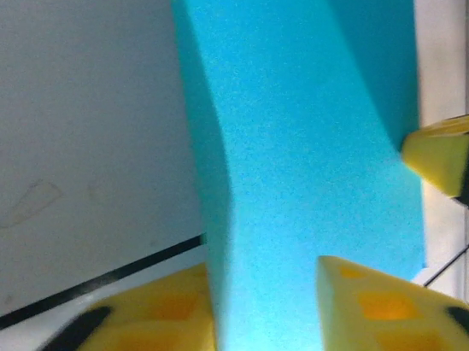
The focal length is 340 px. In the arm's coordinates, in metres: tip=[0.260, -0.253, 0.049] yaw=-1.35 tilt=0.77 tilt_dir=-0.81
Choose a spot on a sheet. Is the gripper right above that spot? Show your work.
Sheet: pixel (298, 130)
Spot straight below the gripper: (209, 234)
Gap right in the picture ≈ 0.040 m
Gap up in the picture ≈ 0.037 m
Picture right, in the arm's axes = (cos(yaw), sin(yaw)) = (cos(-1.35), sin(-1.35)) = (0.219, -0.976)
Picture up, in the arm's axes = (-sin(yaw), cos(yaw)) = (0.976, 0.219)
Move = gap right × picture right + gap up × picture up = 0.040 × (0.219, -0.976) + 0.037 × (0.976, 0.219) = (0.045, -0.031) m
New position = tip + move = (0.260, -0.253) + (0.045, -0.031) = (0.305, -0.284) m
Distance to move = √(0.045² + (-0.031)²) = 0.055 m
Lined up (within 0.02 m)? 0.055 ≥ 0.02, so no
